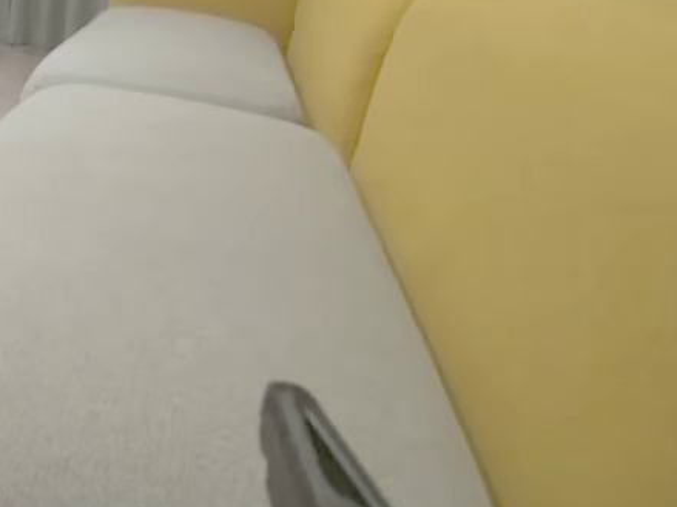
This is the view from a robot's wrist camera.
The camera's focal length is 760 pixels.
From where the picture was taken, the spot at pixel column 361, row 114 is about 144.7 centimetres away.
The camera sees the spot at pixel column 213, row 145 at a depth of 108.0 centimetres.
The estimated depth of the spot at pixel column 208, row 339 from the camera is 58.0 centimetres.
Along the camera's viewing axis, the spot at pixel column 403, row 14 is 139.7 centimetres out.
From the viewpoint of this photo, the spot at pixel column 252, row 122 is 129.5 centimetres away.
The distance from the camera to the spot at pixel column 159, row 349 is 54.5 centimetres.
